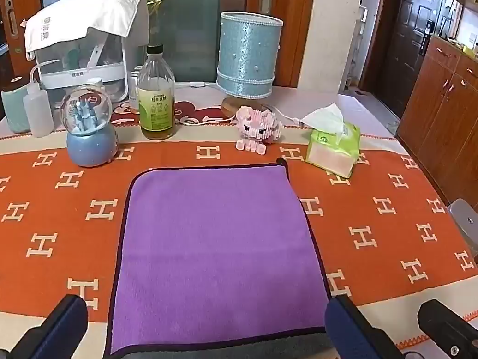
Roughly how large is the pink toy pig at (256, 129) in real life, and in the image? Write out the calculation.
Actual span ≈ 8.5 cm
Edge pixels: (254, 152), (258, 109)
Span in pixels = √((258 − 254)² + (152 − 109)²) = 43 px
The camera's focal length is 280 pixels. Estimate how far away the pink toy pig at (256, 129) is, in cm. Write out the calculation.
Depth = focal length × actual span / span in pixels = 280 × 8.5 / 43 = 55.3 cm
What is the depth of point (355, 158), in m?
0.48
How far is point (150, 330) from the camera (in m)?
0.31
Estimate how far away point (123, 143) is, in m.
0.56
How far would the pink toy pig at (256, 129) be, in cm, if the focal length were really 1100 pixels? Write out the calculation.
Depth = focal length × actual span / span in pixels = 1100 × 8.5 / 43 = 217.4 cm
